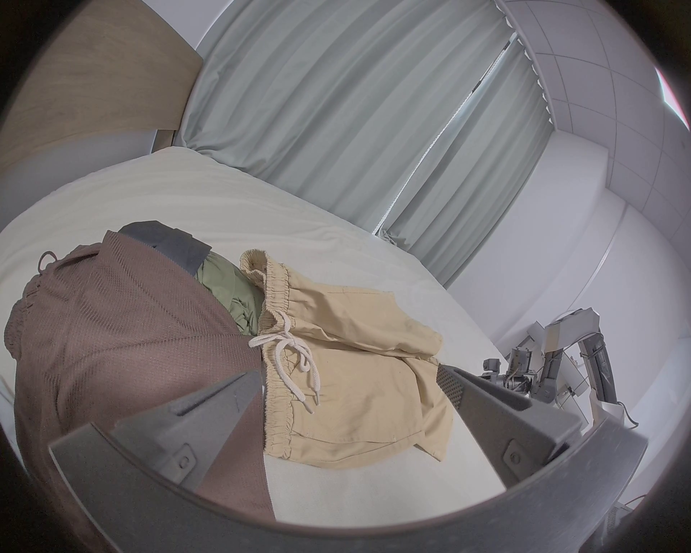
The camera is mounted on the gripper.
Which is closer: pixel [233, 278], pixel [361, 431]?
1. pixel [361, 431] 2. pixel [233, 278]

1

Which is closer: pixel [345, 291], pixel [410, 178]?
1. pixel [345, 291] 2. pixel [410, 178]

1

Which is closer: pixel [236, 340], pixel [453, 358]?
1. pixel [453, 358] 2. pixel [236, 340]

2

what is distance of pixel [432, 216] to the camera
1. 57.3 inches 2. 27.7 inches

1

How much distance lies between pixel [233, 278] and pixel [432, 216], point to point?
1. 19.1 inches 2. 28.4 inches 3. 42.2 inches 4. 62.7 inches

4

